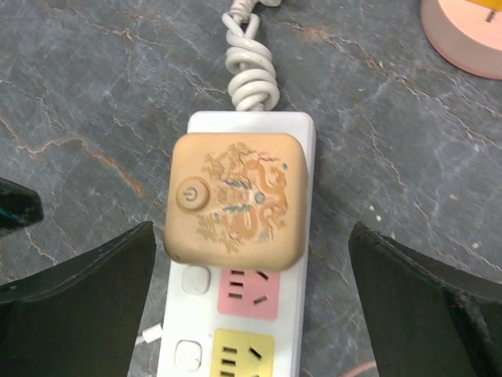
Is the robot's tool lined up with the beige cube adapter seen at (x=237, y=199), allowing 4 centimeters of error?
yes

